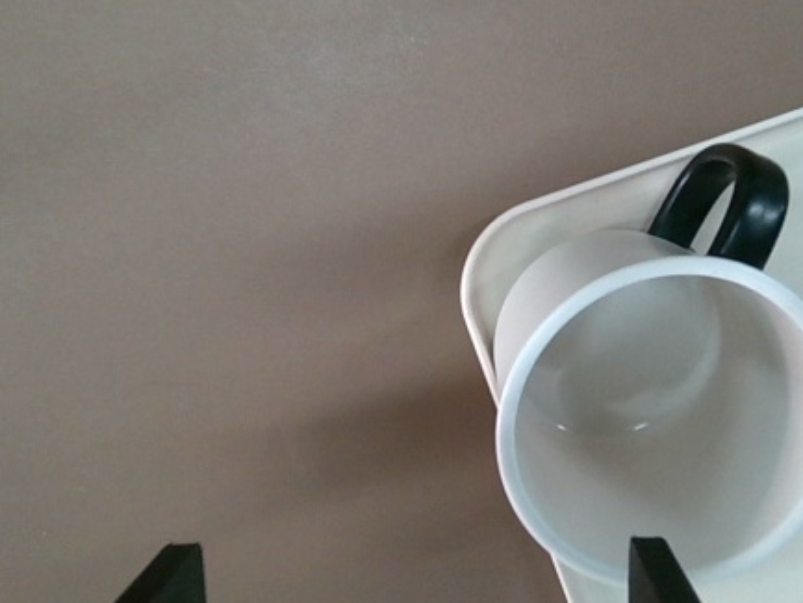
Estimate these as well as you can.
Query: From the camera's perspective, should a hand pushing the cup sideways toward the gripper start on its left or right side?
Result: right
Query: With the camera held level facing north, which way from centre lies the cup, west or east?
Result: east
